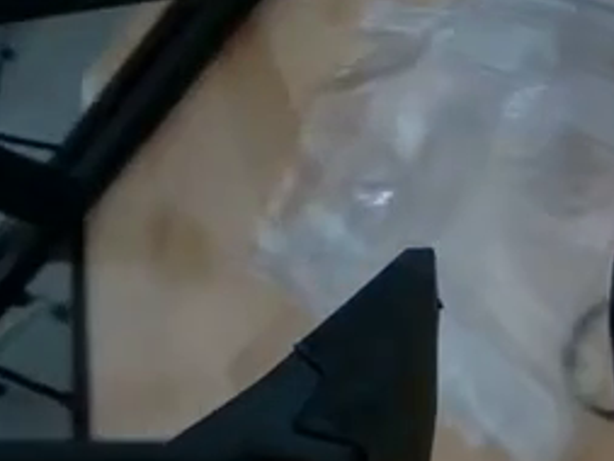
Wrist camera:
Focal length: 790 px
Find the difference in distance from the camera, the spot at 25,8 versus the spot at 537,185.
Answer:
The gap is 21.8 cm.
For this image, determine the depth of the spot at 588,163.
Answer:
Depth: 26.2 cm.
What's the depth to the spot at 350,287?
Answer:
Estimated at 34.0 cm.
What's the camera depth reading for the spot at 205,156?
Answer:
Roughly 49.2 cm.
Estimate the camera's range to the spot at 321,100.
Answer:
The spot at 321,100 sits about 41.1 cm away.
Estimate depth: the spot at 554,374.
Answer:
Roughly 24.6 cm from the viewpoint.
